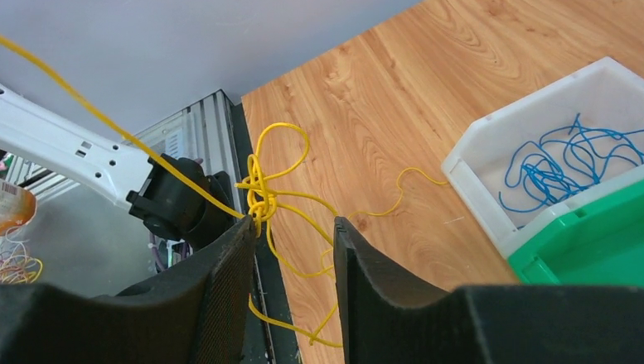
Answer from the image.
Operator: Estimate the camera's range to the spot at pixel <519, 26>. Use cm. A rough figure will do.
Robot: Around 51 centimetres.
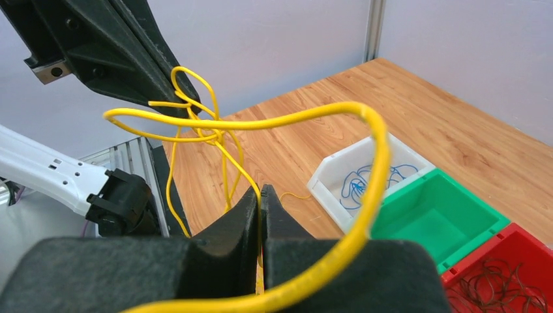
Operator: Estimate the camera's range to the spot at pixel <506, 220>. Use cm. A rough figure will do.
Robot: Around 38 centimetres.
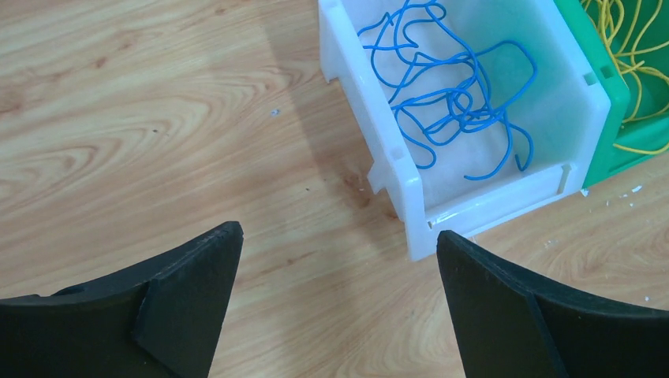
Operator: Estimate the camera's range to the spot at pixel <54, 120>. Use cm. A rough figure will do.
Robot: Around 24 centimetres.
